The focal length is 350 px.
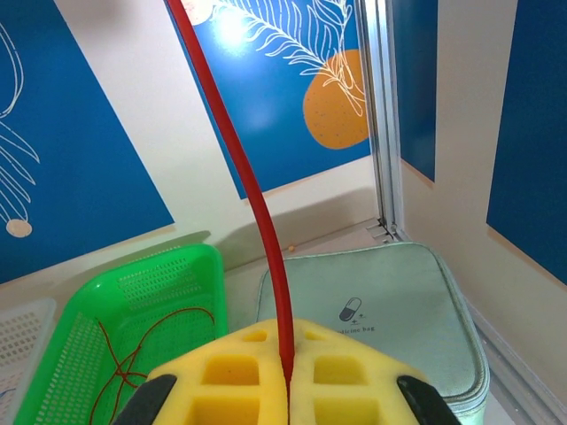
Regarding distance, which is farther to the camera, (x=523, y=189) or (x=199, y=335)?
(x=199, y=335)

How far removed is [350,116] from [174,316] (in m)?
0.461

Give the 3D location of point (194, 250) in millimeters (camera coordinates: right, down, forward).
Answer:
(-149, 64, 596)

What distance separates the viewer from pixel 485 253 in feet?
1.509

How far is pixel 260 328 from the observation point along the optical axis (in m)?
0.084

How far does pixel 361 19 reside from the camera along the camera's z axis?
1.633 feet

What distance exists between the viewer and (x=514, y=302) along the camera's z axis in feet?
1.421

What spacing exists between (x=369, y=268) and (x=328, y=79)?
29.8cm

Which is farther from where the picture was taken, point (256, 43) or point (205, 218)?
point (205, 218)

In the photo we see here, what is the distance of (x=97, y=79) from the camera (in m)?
0.472

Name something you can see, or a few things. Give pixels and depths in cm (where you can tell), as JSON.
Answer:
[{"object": "red cable", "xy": [258, 204]}, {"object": "pale zip bag", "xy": [381, 302], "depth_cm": 43.2}]

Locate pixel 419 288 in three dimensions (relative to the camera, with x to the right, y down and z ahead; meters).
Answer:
(0.172, 0.094, 0.432)

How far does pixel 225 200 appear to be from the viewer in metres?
0.620

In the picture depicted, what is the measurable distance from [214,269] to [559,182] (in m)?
0.446

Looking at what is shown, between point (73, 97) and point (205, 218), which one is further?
point (205, 218)

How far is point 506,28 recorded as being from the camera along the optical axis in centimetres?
31.5

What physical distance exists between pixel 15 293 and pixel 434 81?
0.763 m

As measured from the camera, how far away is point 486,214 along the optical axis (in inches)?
16.92
